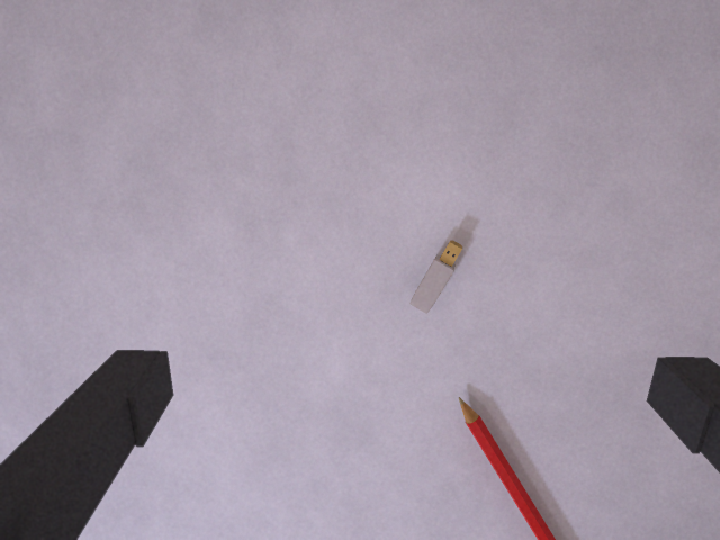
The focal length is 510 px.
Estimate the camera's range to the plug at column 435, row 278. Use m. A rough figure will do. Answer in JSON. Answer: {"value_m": 0.28}
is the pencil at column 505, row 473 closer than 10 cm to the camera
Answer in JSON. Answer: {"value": false}
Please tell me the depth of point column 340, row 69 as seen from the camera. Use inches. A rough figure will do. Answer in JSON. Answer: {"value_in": 11}
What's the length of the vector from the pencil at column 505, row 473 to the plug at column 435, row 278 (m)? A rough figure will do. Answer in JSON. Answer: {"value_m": 0.13}
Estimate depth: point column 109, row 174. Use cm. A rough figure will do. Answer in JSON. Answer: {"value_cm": 34}
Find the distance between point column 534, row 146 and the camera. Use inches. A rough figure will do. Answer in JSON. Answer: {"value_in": 10}
